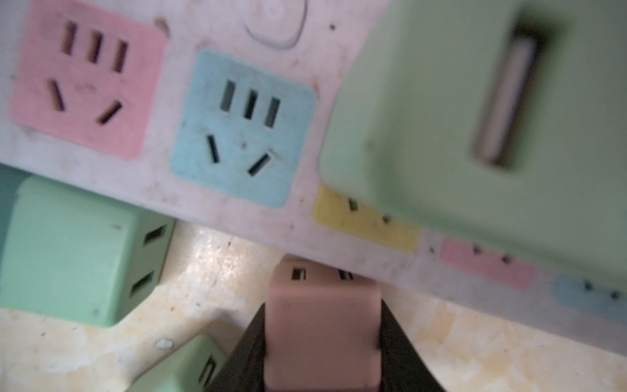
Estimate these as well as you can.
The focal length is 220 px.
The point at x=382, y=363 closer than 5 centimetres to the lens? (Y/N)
N

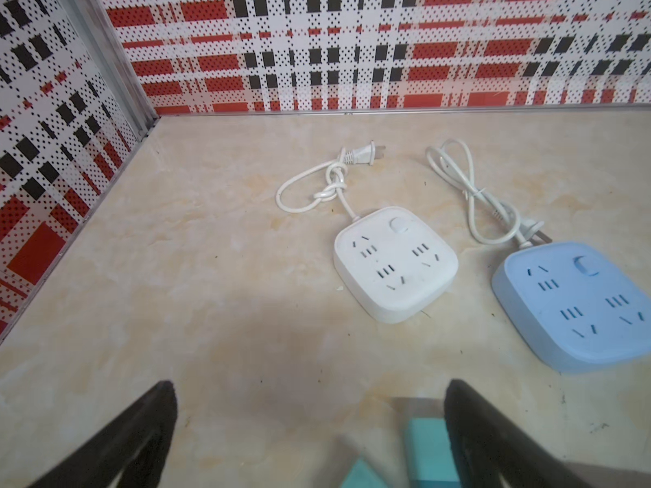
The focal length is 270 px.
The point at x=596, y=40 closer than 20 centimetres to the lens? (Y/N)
N

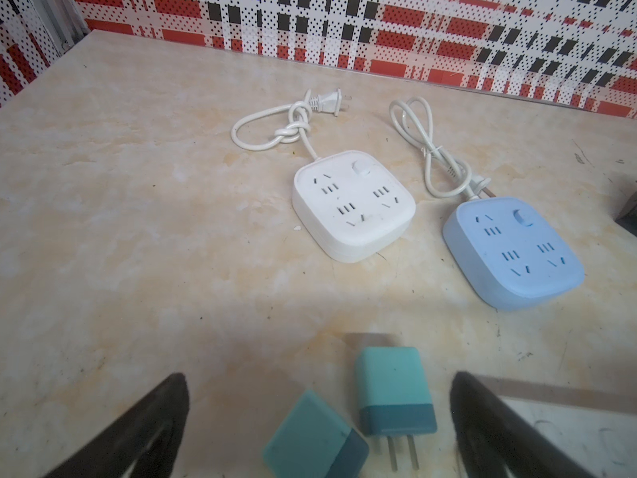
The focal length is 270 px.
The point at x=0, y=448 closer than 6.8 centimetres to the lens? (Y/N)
N

